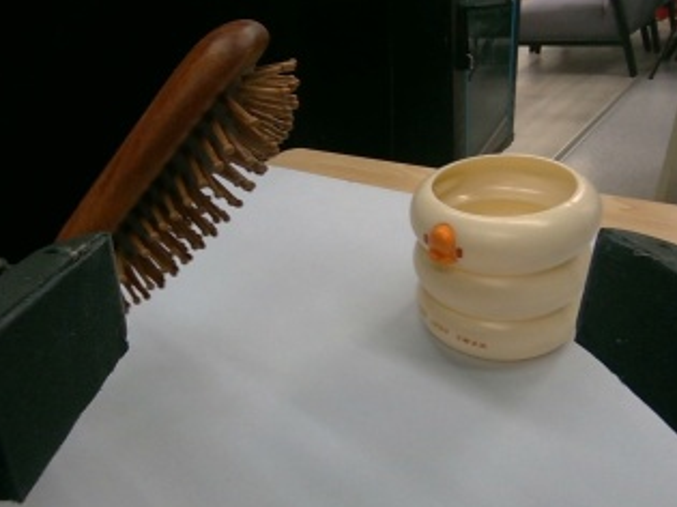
| measured depth of the spot at pixel column 246, row 340 | 13.2 inches |
| the spot at pixel column 185, row 228–the spot at pixel column 327, row 288 distance | 8.7 inches |
| depth at the spot at pixel column 600, row 291 | 3.5 inches |
| proximity winner the spot at pixel column 570, row 20 vs the spot at pixel column 327, row 288 | The spot at pixel column 327, row 288 |
| the spot at pixel column 347, row 140 camera depth | 59.9 inches |
| distance from camera to the spot at pixel column 435, row 48 | 55.3 inches |
